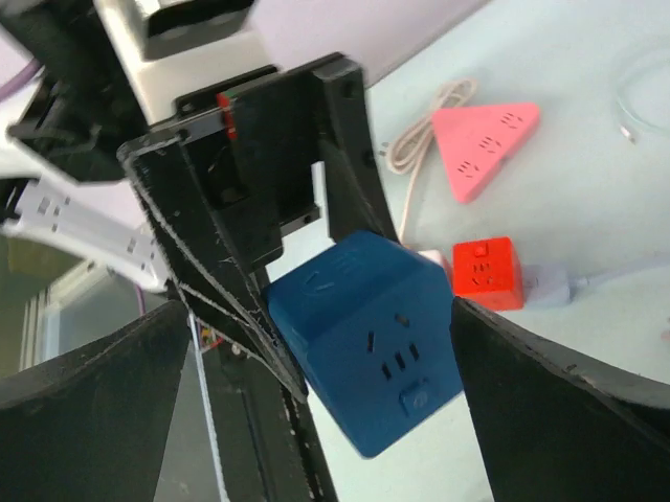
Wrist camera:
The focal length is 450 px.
- Could you check which is nearer to the camera, the spot at pixel [376, 138] or the spot at pixel [196, 74]?
- the spot at pixel [196, 74]
- Could you check which is nearer to the camera, the spot at pixel [245, 296] or the spot at pixel [437, 218]?
- the spot at pixel [245, 296]
- Could you check which is nearer to the camera, the spot at pixel [477, 142] or the spot at pixel [170, 132]?
- the spot at pixel [170, 132]
- Next, the distance between the spot at pixel [85, 439] and the spot at pixel [477, 142].
- 583 millimetres
- What depth does the camera see the spot at pixel [85, 439] at?
- 81 millimetres
- Please estimate how far the spot at pixel [245, 296] lies from the spot at pixel [196, 74].
- 93 millimetres
